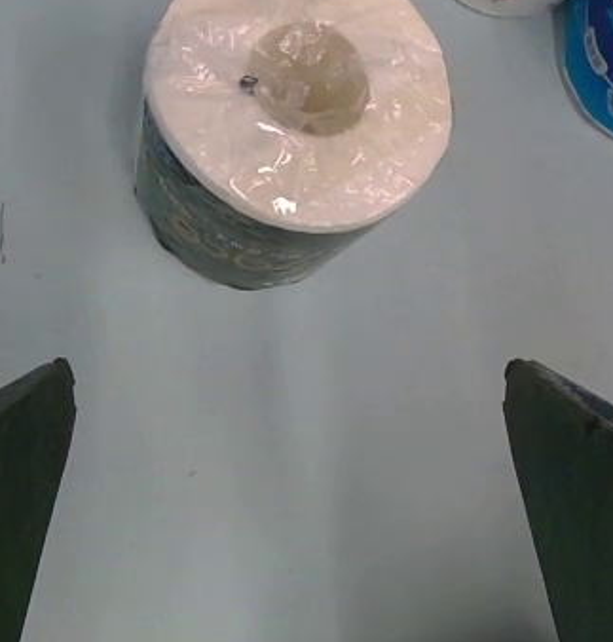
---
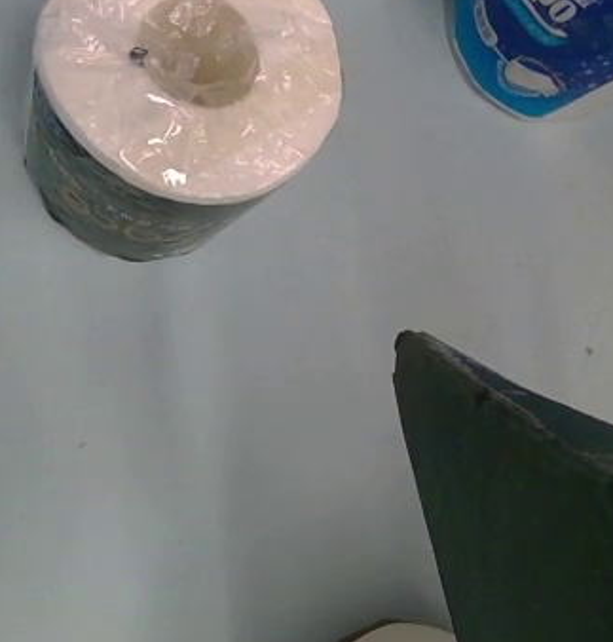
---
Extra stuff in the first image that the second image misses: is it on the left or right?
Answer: left
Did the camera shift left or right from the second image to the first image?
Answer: left
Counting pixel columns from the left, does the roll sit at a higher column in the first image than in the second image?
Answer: yes
